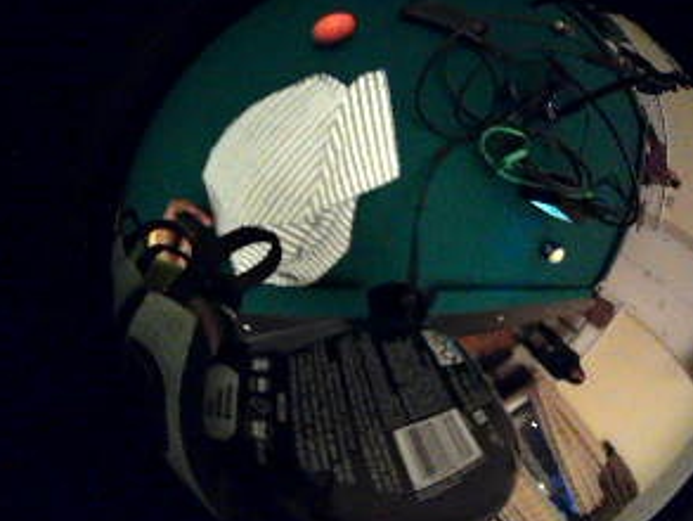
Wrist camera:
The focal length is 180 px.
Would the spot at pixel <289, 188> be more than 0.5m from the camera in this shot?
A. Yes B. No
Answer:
B. No
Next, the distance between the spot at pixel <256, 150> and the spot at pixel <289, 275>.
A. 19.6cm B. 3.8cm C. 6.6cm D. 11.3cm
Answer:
A. 19.6cm
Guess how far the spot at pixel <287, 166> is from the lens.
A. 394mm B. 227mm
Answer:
B. 227mm
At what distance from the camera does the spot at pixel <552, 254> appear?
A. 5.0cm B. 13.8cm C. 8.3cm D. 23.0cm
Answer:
D. 23.0cm
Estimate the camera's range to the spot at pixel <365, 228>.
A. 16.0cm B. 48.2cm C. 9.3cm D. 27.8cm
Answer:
D. 27.8cm
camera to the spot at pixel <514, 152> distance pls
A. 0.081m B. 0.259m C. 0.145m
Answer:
C. 0.145m
